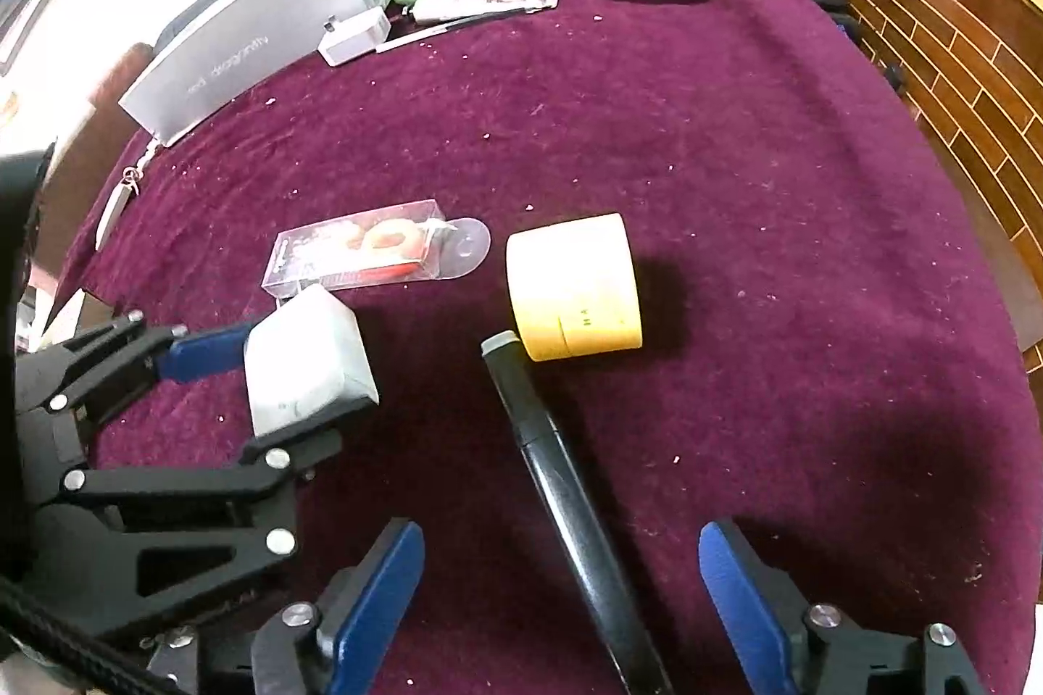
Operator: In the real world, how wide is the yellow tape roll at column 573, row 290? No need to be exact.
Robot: 3 centimeters.
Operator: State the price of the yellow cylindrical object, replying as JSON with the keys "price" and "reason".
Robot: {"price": null, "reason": "The price can't be told from the photo."}
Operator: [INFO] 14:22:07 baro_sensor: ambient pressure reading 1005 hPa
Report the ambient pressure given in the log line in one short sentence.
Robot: The ambient pressure reading is 1005 hPa.
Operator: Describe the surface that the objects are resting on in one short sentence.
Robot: The objects are on a dark purple, velvety cloth.
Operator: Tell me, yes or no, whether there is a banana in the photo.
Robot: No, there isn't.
